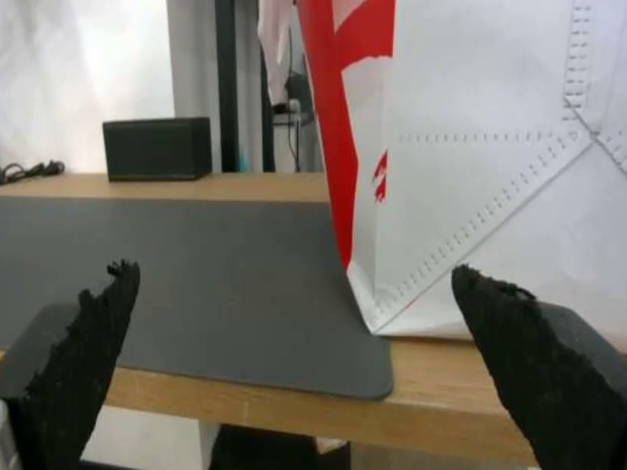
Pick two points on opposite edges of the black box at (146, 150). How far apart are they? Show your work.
Actual size ≈ 22.3 cm
Edges: (106, 152), (210, 147)
Size in pixels = √((210 − 106)² + (152 − 147)²) = 104 px
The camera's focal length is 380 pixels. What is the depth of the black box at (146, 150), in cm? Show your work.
Distance = focal length × actual size ÷ size in pixels = 380 × 22.3 ÷ 104 = 81.5 cm
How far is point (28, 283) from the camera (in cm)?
38.3
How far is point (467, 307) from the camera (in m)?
0.115
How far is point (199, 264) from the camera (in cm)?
39.2
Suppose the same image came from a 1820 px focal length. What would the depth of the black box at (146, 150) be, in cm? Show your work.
Distance = focal length × actual size ÷ size in pixels = 1820 × 22.3 ÷ 104 = 390.2 cm
